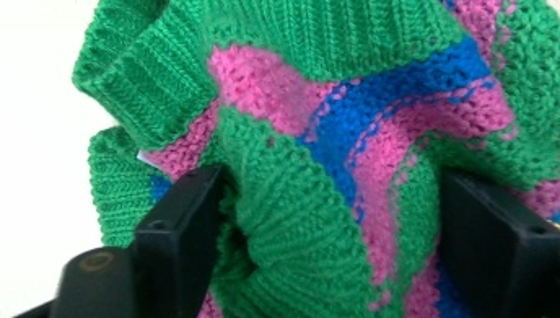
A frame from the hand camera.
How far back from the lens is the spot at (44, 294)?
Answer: Somewhere near 10.6 centimeters.
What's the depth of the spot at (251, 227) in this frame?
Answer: 8.0 centimeters.
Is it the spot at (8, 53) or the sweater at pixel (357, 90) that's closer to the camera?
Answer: The sweater at pixel (357, 90) sits closer.
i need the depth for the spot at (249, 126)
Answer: 7.4 centimeters or so.
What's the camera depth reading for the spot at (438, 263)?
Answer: Depth: 8.4 centimeters.
